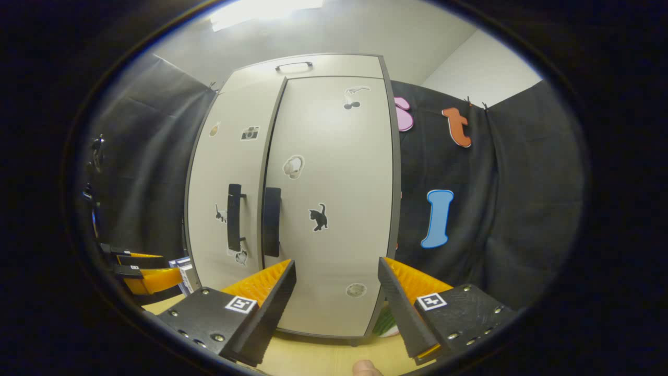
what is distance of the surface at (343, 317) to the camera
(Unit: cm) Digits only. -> 29.1
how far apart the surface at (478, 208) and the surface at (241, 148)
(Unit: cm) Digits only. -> 99.3
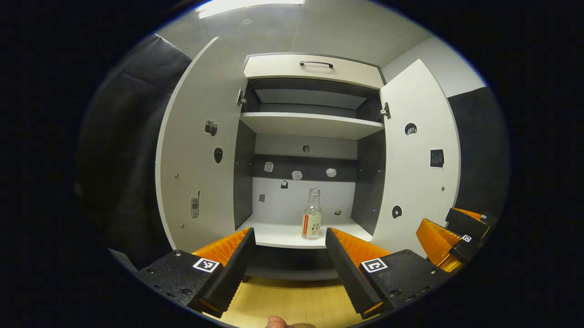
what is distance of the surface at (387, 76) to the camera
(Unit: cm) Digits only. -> 39.2
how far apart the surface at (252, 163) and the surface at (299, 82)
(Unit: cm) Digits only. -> 42.8
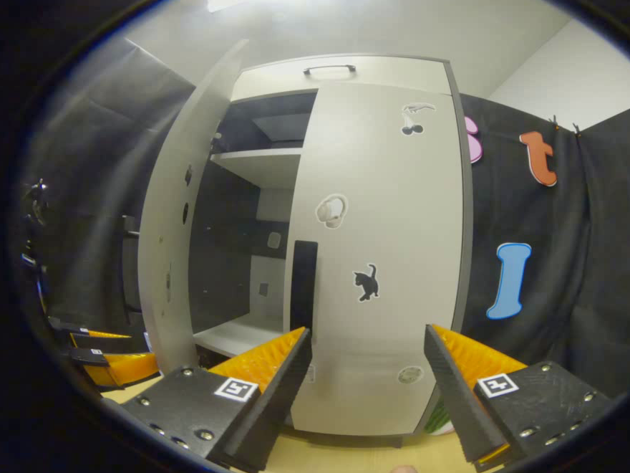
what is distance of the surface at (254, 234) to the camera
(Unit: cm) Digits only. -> 71.8
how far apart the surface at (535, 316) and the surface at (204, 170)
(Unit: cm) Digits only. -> 114.2
